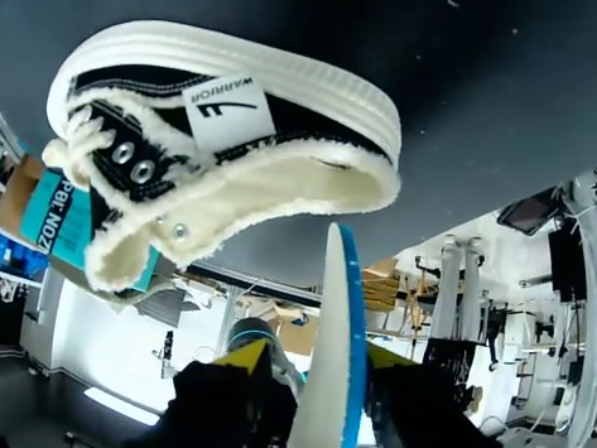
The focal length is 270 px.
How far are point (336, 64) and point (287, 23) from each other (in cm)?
3.5

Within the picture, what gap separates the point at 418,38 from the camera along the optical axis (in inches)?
3.65

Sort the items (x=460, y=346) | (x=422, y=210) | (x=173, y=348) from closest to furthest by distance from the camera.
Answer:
(x=422, y=210)
(x=460, y=346)
(x=173, y=348)

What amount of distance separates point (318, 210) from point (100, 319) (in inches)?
146.72

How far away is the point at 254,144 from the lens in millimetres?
107

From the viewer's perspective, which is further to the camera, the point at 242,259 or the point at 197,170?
the point at 242,259

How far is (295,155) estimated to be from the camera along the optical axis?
4.49 inches

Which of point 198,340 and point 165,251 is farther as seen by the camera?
point 198,340

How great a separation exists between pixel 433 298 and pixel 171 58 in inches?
91.80

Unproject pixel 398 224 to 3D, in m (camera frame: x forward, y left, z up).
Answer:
(0.266, -0.105, 0.001)

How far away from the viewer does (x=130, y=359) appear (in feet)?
8.251

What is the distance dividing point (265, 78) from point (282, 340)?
6.029 ft

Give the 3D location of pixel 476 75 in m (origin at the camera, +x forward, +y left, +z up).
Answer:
(0.097, -0.089, 0.078)

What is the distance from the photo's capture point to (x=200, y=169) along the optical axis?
9.8 centimetres

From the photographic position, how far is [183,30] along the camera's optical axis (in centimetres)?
10.6

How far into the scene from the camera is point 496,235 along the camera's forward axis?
5.187ft

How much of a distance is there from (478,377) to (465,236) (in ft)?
9.484

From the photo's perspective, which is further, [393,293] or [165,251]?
[393,293]

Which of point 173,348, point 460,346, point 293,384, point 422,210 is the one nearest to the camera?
point 422,210

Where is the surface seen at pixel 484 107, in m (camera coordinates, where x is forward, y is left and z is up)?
(0.112, -0.103, 0.068)

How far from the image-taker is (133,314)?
2.706 meters

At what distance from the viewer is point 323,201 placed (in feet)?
0.557
